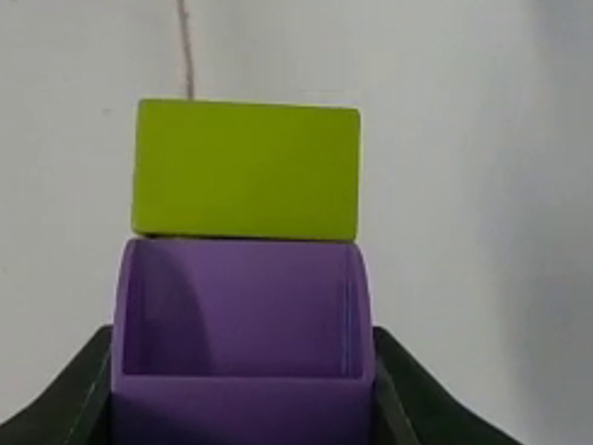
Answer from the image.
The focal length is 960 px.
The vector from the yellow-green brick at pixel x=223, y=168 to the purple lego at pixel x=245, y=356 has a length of 27 mm.
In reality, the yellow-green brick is 19 mm wide.
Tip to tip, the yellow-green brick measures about 31 mm.
